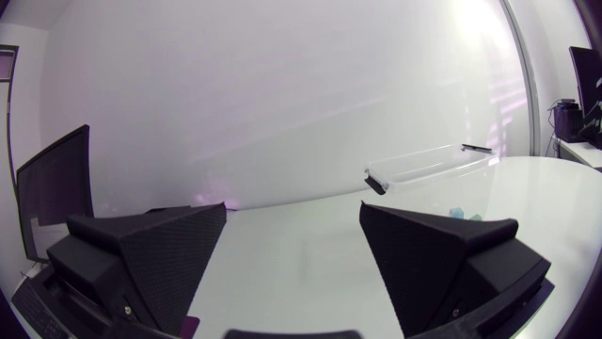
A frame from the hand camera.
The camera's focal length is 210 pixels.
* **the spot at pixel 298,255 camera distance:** 45.5 cm
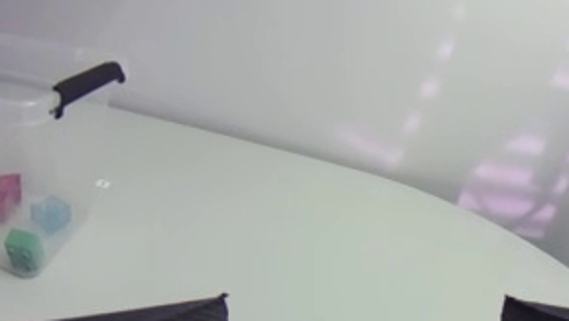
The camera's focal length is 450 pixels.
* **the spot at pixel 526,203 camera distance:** 79.4 cm
